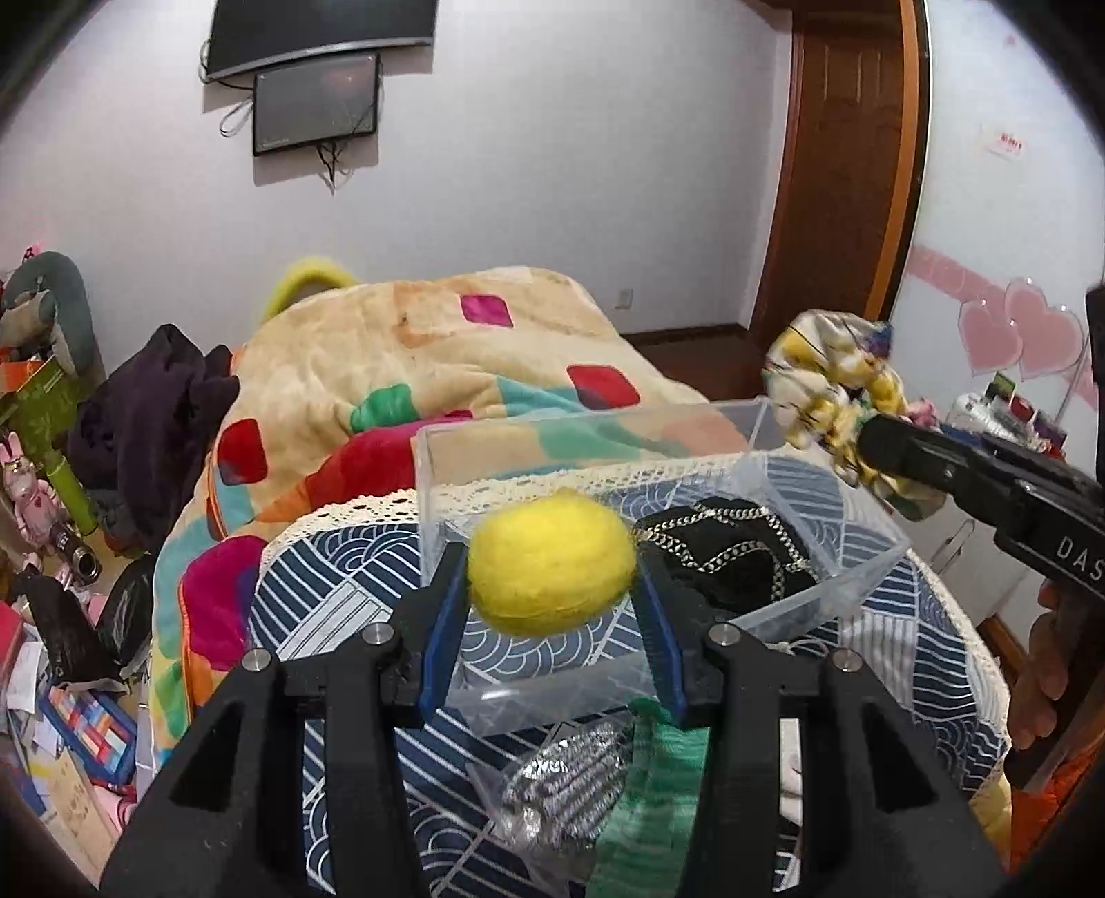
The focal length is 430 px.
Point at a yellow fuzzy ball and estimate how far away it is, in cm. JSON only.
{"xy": [552, 560], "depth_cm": 9.3}
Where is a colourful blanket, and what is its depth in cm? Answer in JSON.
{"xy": [427, 360], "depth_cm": 58.4}
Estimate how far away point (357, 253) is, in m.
1.21
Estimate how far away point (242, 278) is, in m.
1.04
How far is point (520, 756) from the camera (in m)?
0.15
